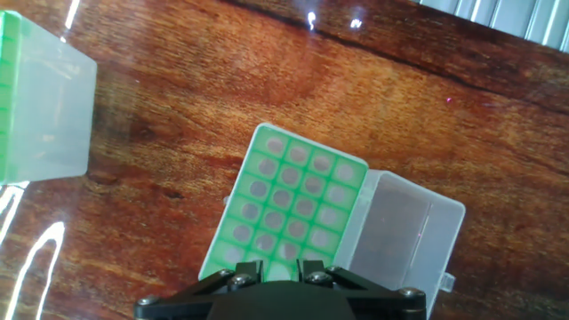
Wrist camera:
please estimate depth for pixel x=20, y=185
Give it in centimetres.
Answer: 41.5 centimetres
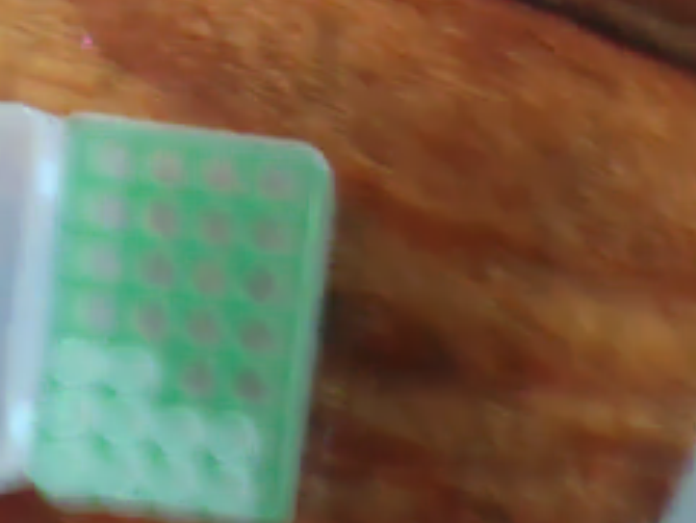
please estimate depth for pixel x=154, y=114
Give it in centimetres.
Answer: 57.0 centimetres
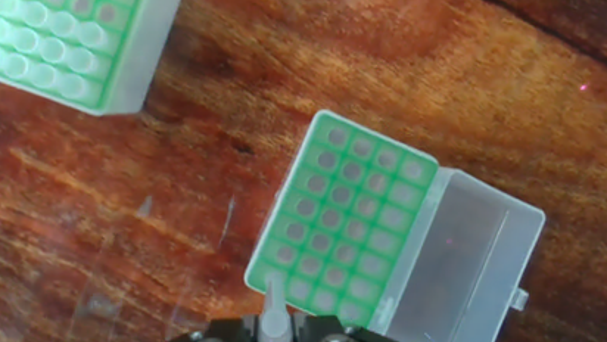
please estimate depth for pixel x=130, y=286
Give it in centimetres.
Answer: 56.0 centimetres
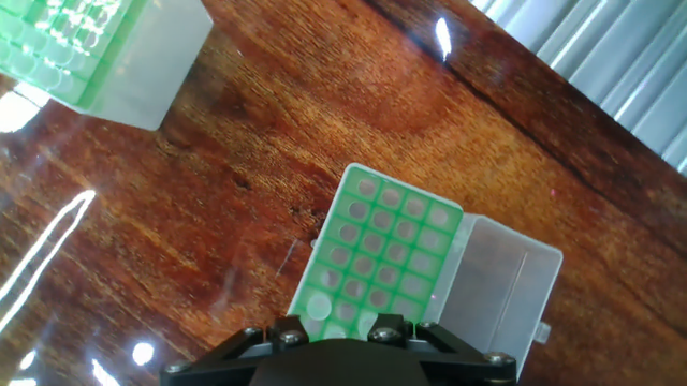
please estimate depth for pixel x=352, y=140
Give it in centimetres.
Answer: 46.3 centimetres
